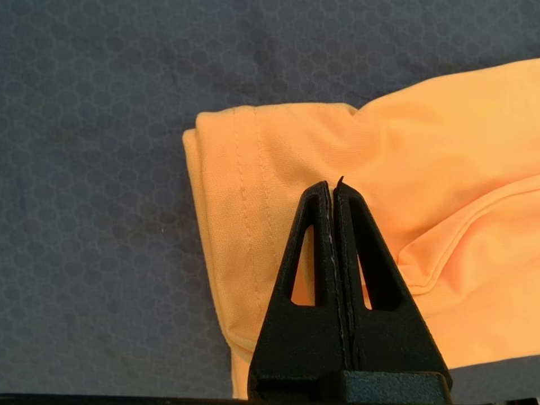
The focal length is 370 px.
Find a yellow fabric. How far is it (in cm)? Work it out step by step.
Location: (496, 159)
Edge pixels: (419, 84), (467, 364)
Size in pixels = √((467 - 419)² + (364 - 84)²) = 284 px
True size ≈ 12.7 cm
Depth = focal length × true size / size in pixels = 370 × 12.7 / 284 = 16.5 cm
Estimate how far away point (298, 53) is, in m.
0.155
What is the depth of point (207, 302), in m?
0.160
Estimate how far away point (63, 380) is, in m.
0.160
